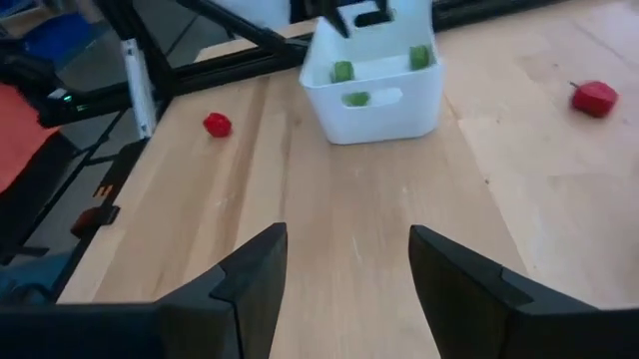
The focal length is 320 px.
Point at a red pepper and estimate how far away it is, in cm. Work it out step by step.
Position in the image: (595, 96)
Edge pixels: (586, 112), (599, 82)
Apparent span = sqrt((599 - 586)^2 + (112 - 82)^2) = 33 px
True span ≈ 3.0 cm
Depth = focal length * true span / apparent span = 320 * 3.0 / 33 = 29.1 cm
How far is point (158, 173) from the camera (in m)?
0.423
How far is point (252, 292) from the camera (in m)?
0.066
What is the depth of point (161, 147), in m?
0.467
